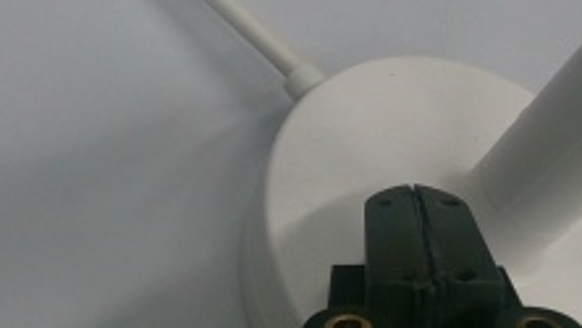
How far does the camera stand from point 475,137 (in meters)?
0.135

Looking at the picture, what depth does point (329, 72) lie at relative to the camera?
18.0 cm

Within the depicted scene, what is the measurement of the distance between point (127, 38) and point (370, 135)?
7.8cm

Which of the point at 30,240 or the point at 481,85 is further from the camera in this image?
the point at 481,85

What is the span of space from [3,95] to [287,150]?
0.073m

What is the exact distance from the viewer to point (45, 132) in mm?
142

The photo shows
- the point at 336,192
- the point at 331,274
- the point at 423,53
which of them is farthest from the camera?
the point at 423,53

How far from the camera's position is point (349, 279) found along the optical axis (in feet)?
0.279

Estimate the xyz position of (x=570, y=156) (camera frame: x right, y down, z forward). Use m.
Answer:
(0.046, -0.001, 0.090)

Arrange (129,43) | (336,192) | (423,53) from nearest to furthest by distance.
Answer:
(336,192)
(129,43)
(423,53)

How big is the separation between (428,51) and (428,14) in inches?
0.79

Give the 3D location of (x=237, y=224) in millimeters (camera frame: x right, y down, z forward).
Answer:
(-13, 15, 140)

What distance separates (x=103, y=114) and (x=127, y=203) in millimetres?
26

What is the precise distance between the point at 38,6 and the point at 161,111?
0.045 meters

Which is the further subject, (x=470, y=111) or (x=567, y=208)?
(x=470, y=111)

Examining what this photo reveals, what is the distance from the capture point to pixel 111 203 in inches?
5.34

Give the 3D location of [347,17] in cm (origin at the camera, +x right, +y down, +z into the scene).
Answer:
(2.0, -5.0, 19.7)

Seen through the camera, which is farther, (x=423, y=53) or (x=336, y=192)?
(x=423, y=53)

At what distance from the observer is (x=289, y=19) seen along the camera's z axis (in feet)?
0.617

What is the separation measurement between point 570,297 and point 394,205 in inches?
2.05

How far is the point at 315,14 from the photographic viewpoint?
193 mm

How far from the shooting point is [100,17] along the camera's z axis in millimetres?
167

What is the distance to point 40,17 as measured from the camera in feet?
0.529
